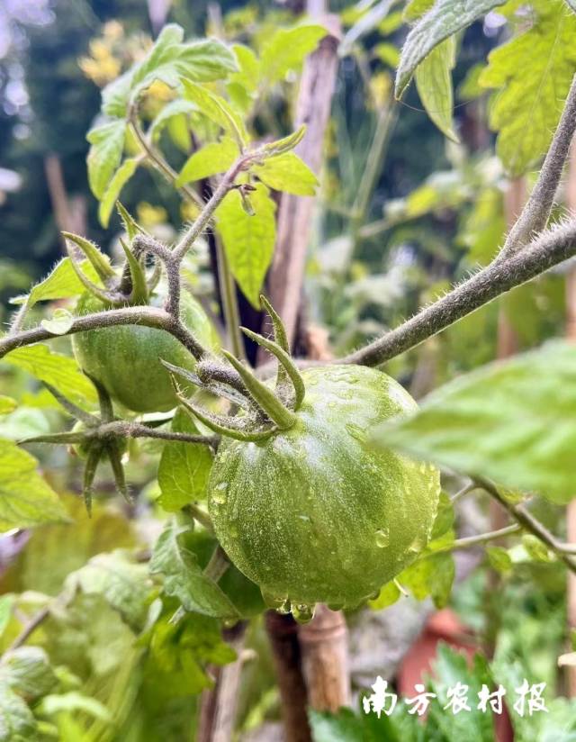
foreground pick, the serrated green leaf at 248,239 vs the large unripe tomato at 324,495 = the large unripe tomato
width (the large unripe tomato at 324,495) = 2.4 inches
the tomato calyx at 254,395 camera depth = 8.8 inches
the green sepal at 225,423 width, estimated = 0.2 inches
Euclidean distance the large unripe tomato at 324,495 to the thin twig at 484,537 = 4.4 inches
the serrated green leaf at 248,239 grasp width = 0.7 inches
farther object (the green sepal at 225,423 | the thin twig at 484,537) = the thin twig
true distance the tomato calyx at 254,395 to the serrated green leaf at 248,239 = 4.8 inches
